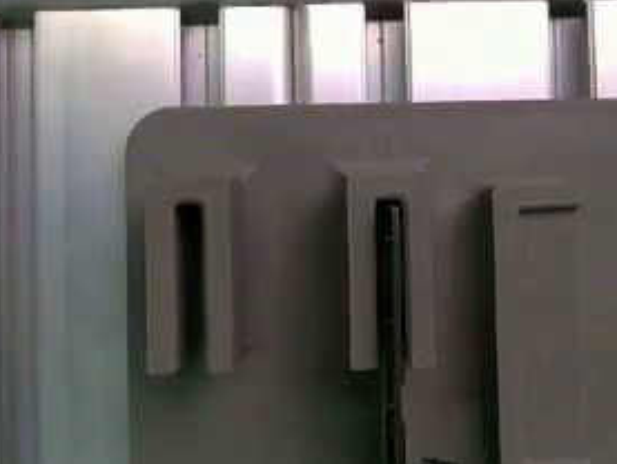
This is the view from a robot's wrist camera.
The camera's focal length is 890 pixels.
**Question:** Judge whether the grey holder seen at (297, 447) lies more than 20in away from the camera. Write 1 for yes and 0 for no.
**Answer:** 0

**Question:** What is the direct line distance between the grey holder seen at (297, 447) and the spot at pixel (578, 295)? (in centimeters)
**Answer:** 6.4cm

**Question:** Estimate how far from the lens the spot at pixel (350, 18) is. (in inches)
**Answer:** 7.3in

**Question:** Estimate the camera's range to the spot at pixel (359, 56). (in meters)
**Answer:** 0.186m

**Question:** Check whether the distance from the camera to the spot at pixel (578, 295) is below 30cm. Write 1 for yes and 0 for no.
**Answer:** 1

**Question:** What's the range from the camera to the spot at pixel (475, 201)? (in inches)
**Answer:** 7.1in

